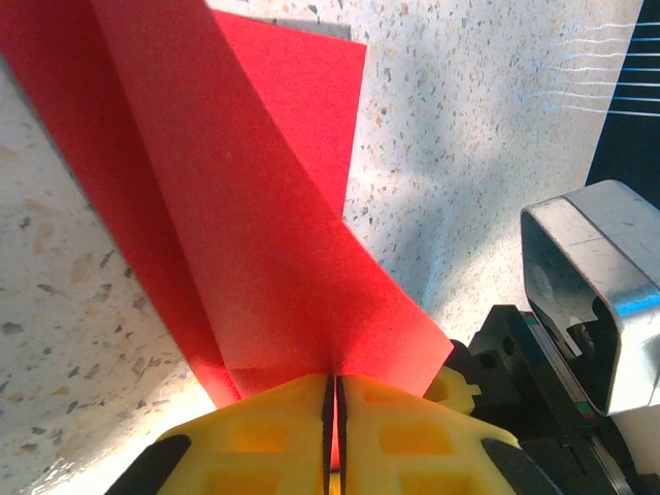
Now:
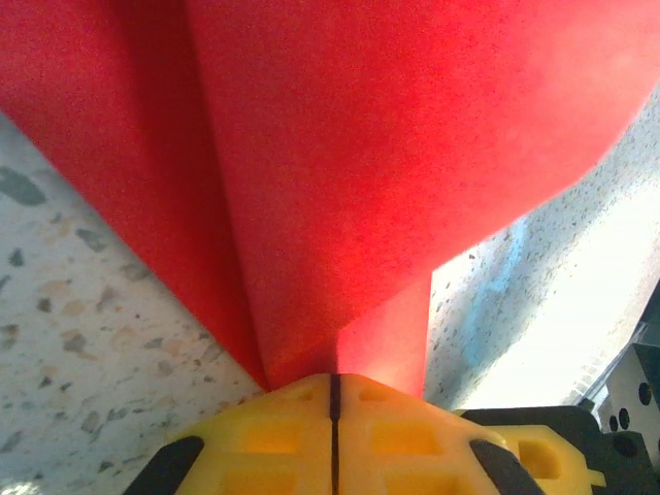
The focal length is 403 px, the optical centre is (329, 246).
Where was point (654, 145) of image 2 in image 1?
[523, 195]
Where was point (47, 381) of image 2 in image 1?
[120, 328]
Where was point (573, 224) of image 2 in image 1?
[468, 252]
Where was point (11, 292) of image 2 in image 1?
[113, 261]
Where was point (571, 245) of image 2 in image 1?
[468, 270]
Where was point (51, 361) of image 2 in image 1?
[124, 314]
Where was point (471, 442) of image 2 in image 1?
on the gripper
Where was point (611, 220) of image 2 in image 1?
[498, 252]
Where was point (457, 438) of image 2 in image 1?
on the gripper
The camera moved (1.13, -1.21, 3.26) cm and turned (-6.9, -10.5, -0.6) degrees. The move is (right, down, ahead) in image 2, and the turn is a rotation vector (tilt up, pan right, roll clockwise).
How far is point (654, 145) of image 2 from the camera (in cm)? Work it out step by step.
In image 1: (523, 195)
Lens distortion: small
With the camera's turn undone = (523, 195) rotated by (6.9, 10.5, 0.6) degrees = (631, 138)
Parallax in x = 631 - 654 = -23 px
Pixels from centre = 631 - 329 = 302 px
Depth = (focal length · move right - pixels from centre · move ahead) / parallax = (403 · 1.13 - 302 · 3.26) / (-23) = (455.39 - 984.52) / (-23) = -529.13 / (-23) = 23.0 cm
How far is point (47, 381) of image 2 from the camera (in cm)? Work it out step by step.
In image 1: (120, 328)
Lens distortion: small
With the camera's turn undone = (120, 328) rotated by (6.9, 10.5, 0.6) degrees = (208, 273)
Parallax in x = 208 - 47 = 161 px
Pixels from centre = 208 - 329 = -121 px
Depth = (focal length · move right - pixels from centre · move ahead) / parallax = (403 · 1.13 - (-121) · 3.26) / 161 = (455.39 - (-394.46)) / 161 = 849.85 / 161 = 5.3 cm
